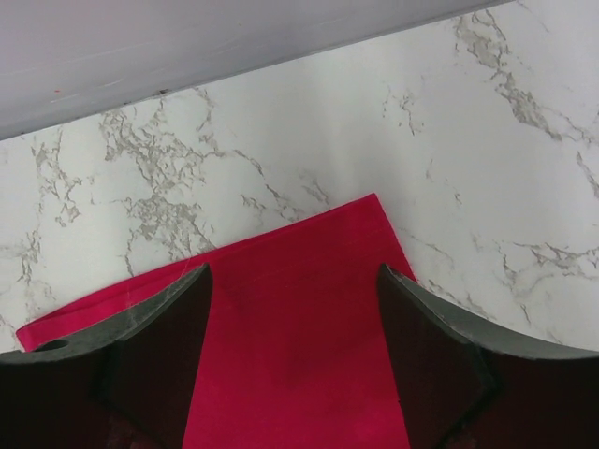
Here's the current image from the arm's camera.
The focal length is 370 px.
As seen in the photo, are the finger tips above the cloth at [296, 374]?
yes
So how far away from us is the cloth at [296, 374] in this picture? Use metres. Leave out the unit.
0.153
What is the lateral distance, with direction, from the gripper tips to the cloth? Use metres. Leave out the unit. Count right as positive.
0.001
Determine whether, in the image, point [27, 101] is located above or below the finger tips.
above
